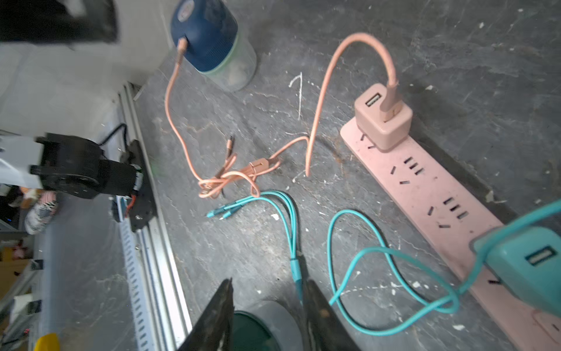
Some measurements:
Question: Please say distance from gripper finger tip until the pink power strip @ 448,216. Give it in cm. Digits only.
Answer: 15.8

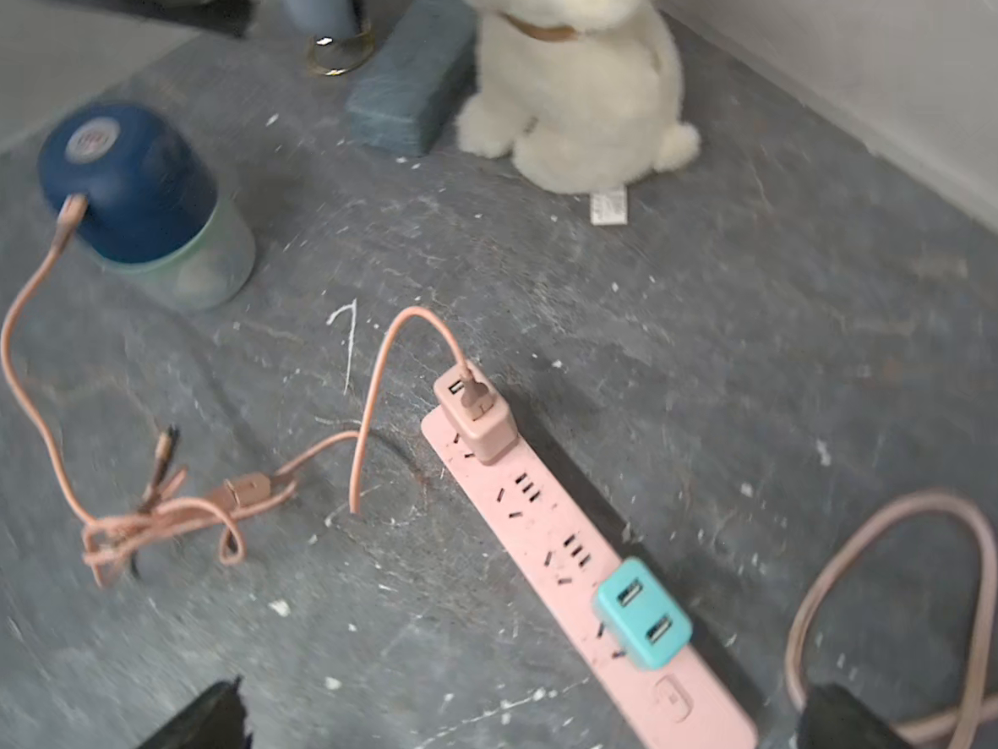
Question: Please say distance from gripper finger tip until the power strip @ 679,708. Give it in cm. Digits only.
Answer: 21.1

